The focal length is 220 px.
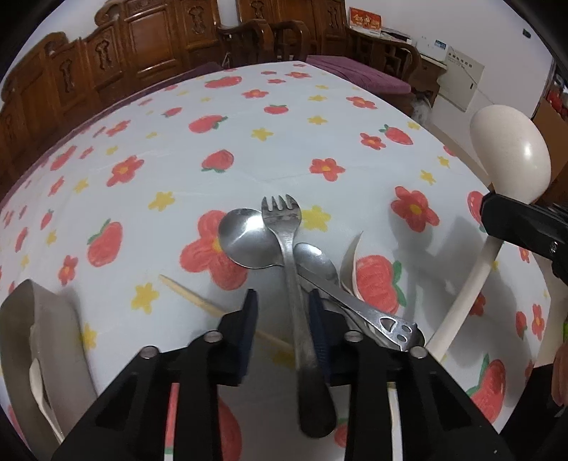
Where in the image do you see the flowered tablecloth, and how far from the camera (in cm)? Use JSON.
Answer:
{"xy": [178, 149], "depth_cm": 22.2}

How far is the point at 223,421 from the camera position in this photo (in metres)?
0.097

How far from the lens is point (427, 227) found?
6.95 inches

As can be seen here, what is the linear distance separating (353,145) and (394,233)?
12.5 cm

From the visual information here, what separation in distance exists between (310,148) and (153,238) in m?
0.183

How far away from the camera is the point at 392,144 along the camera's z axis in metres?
0.243

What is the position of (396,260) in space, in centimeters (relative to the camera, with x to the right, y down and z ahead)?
(9.1, 1.6, 15.8)

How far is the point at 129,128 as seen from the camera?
0.264 meters

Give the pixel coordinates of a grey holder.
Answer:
(46,319)

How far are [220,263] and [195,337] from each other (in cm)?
5.6

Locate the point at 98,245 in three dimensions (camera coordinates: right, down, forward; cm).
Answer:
(-17.9, 0.5, 15.5)

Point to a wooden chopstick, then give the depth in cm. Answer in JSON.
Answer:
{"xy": [192, 294], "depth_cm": 14.0}

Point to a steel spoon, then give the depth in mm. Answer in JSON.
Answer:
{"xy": [245, 241], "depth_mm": 156}

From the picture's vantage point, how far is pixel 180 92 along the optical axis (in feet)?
1.089

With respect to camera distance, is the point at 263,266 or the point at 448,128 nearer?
the point at 263,266

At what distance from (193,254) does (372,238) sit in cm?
14.1

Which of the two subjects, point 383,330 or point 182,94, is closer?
point 383,330

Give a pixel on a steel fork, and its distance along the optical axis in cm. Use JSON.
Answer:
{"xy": [288, 248], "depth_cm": 14.8}

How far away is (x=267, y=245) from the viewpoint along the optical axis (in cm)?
15.5

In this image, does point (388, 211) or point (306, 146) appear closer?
point (388, 211)

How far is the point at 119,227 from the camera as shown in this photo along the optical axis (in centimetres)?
16.6

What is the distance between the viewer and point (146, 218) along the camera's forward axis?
0.171 meters
